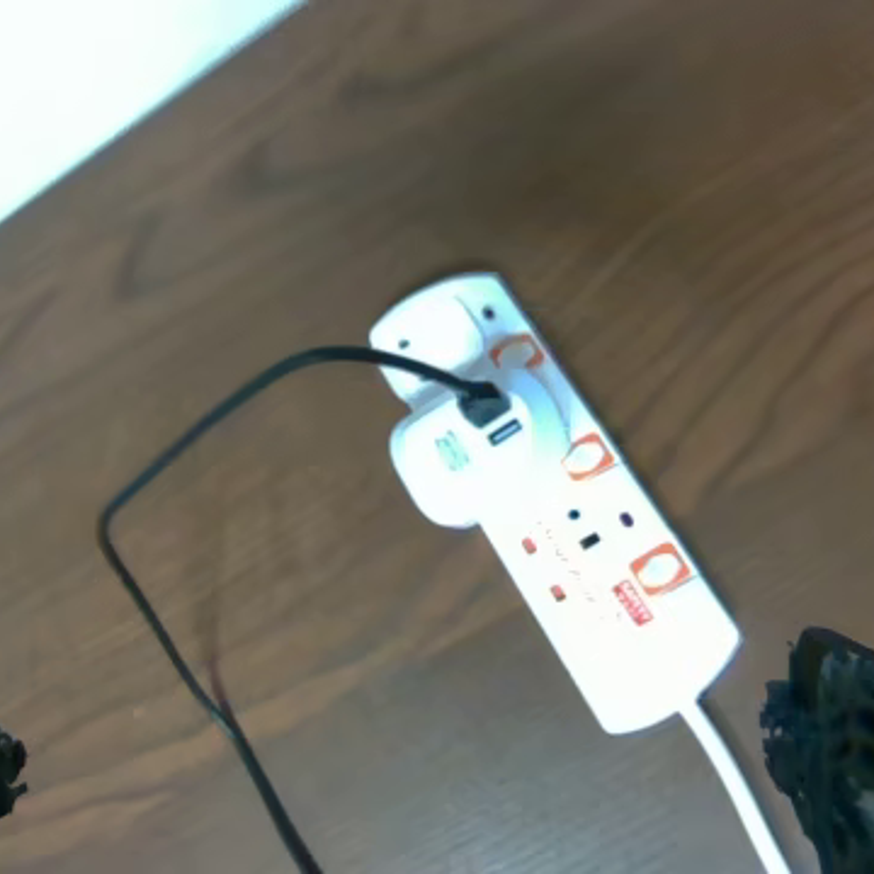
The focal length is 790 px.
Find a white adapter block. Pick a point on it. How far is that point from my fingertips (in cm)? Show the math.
Where the fingertips would meet: at (357, 722), depth ≈ 9.5 cm
White adapter block: at (525, 477), depth ≈ 31.2 cm
Forward = object depth − fingertip depth = 31.2 − 9.5 = 21.7 cm
Right of the fingertips ≈ 6.6 cm
Down from the fingertips ≈ -1.7 cm
Total distance = √(forward² + right² + down²) = √(21.7² + 6.6² + (-1.7)²) = 22.7 cm
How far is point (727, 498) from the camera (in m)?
0.335
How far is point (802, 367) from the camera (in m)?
0.336
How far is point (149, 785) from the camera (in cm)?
38.8
